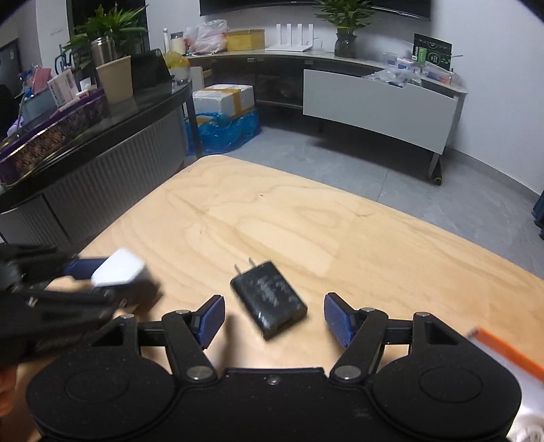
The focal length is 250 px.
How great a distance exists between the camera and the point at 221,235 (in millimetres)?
225

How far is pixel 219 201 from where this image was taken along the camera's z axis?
26.0 centimetres

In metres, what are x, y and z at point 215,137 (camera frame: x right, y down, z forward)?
(-0.255, -0.444, 1.023)

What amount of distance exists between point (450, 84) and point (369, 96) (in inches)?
15.82

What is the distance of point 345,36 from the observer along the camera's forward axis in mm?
817

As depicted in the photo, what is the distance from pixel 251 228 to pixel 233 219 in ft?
0.070

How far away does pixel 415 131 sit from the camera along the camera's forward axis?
766mm

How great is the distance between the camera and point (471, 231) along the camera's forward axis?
29.46 inches

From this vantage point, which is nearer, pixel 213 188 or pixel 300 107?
pixel 213 188

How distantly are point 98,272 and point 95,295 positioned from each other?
5.0 cm

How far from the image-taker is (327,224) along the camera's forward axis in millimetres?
233

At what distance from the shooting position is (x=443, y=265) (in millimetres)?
194

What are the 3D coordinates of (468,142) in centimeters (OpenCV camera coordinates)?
(105.9, -52.8, 100.8)

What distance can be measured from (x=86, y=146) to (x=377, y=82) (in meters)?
0.875

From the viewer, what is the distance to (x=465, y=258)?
0.198 metres

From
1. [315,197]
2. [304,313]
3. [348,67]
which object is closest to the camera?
[304,313]

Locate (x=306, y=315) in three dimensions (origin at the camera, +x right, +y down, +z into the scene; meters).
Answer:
(0.022, 0.052, 0.170)

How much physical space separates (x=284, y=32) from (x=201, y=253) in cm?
142.8

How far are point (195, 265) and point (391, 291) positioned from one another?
159 millimetres

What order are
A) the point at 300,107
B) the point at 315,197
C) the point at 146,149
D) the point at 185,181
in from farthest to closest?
the point at 300,107 → the point at 146,149 → the point at 185,181 → the point at 315,197

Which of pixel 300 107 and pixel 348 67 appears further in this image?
pixel 300 107

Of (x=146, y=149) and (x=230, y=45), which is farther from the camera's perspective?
(x=230, y=45)

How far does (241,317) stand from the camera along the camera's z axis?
17.0cm
